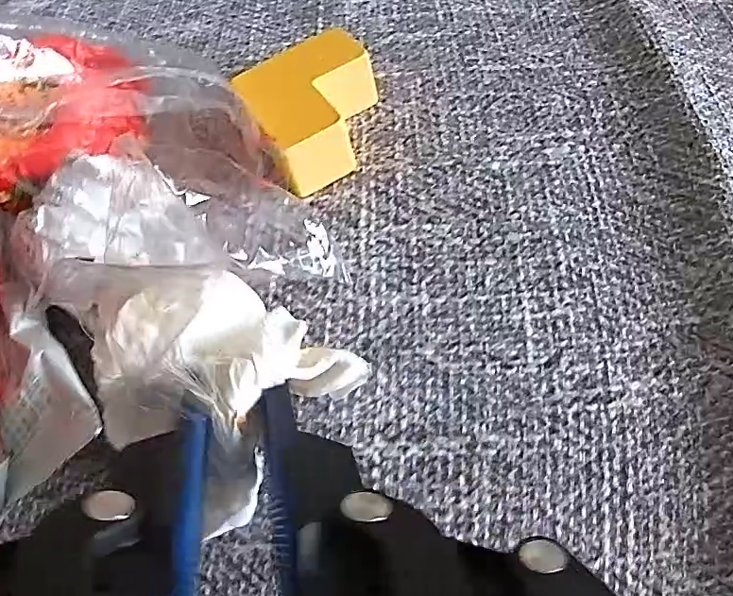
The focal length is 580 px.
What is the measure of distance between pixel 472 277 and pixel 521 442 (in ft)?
0.14

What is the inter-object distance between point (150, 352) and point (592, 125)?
13.7 cm

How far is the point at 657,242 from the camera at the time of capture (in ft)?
0.45

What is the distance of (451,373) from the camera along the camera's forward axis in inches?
5.17

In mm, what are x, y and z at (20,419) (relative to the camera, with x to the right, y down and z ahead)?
(-75, 29, 111)

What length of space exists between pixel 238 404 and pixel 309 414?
3.1 cm

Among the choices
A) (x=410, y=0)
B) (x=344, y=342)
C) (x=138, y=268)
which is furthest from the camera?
(x=410, y=0)

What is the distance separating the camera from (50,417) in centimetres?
10.7

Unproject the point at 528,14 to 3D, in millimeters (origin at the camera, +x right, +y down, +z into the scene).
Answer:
(63, -99, 187)

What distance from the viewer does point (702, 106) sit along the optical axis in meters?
0.15

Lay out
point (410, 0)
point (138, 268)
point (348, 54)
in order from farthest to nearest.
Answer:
point (410, 0) → point (348, 54) → point (138, 268)

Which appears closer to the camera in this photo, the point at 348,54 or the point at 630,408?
the point at 630,408

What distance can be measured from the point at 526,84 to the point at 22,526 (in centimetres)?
19.2

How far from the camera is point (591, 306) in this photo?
13.4 centimetres

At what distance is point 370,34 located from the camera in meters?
0.19

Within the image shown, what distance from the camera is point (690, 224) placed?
0.452 feet

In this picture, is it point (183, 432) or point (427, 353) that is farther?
point (427, 353)

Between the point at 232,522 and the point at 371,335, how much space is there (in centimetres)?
5.3

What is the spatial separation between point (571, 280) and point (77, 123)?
0.428ft

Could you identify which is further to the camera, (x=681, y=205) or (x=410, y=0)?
(x=410, y=0)

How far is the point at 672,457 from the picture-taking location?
0.11m

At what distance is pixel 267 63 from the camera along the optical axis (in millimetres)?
161

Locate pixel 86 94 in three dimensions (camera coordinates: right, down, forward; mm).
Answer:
(-71, -53, 132)
